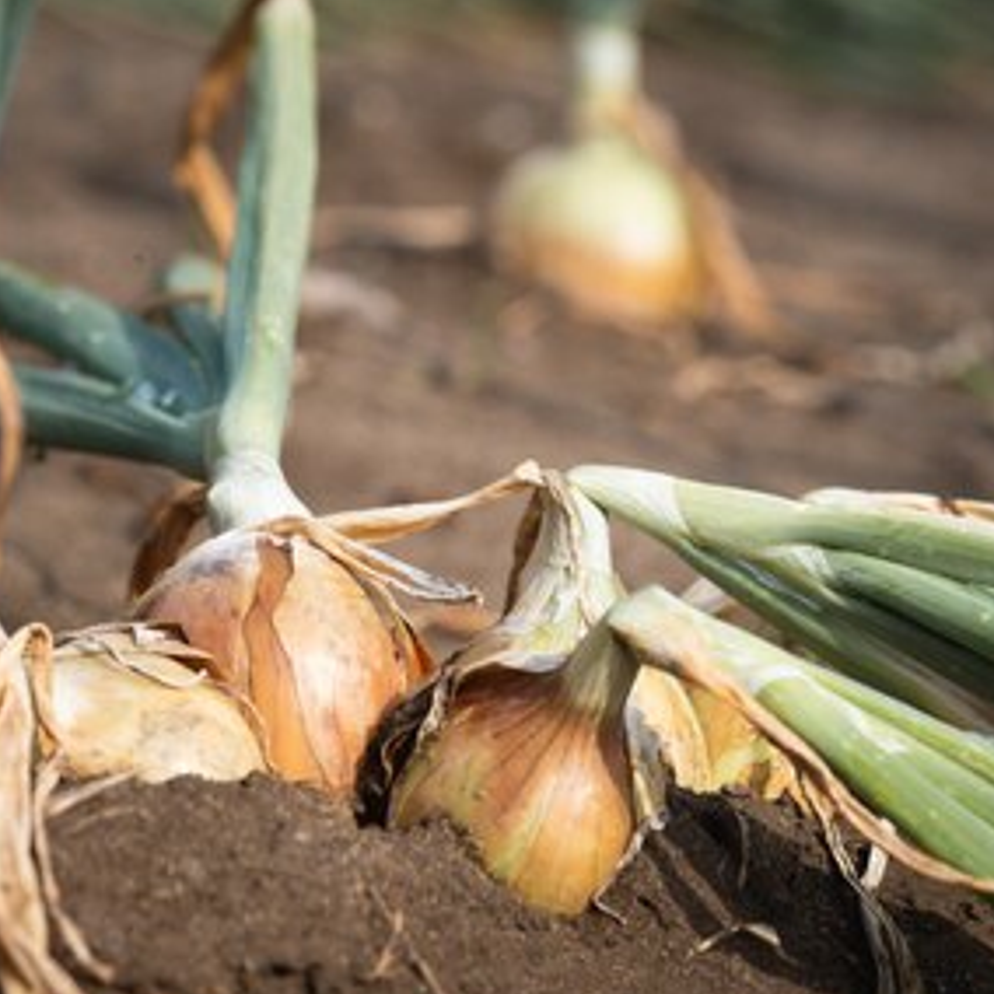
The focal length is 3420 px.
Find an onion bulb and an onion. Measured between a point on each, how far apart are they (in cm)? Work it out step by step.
Onion bulb: pixel (537, 726), depth ~ 95.5 cm
Onion: pixel (295, 645), depth ~ 97.8 cm
Offset in the image plane ~ 7.2 cm
Depth offset = 97.8 - 95.5 = 2.3 cm
Straight-line distance = sqrt(offset in the image plane**2 + depth offset**2) = sqrt(7.2**2 + 2.3**2) = 7.6 cm
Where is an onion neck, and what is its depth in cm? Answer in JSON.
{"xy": [250, 491], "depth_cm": 103.3}
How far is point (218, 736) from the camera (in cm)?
95.6
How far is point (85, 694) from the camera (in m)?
0.950
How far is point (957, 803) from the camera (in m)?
0.933
